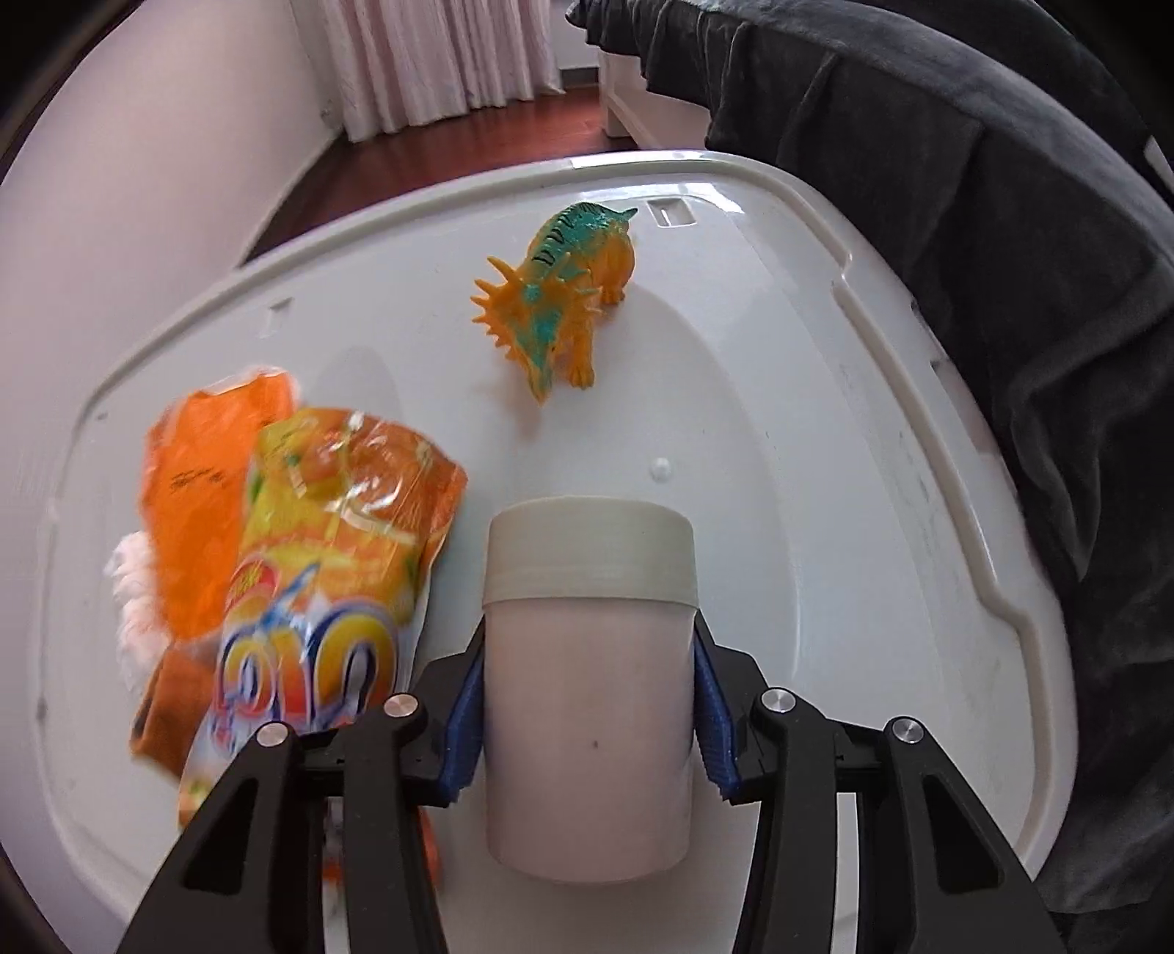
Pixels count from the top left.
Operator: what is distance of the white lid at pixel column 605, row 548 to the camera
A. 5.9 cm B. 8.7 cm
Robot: B
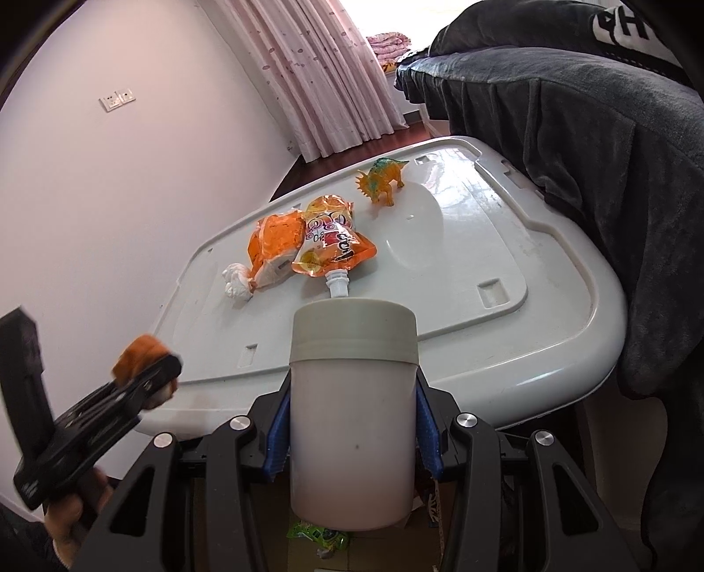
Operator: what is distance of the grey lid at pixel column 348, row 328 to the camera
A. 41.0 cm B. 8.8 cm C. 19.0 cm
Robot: B
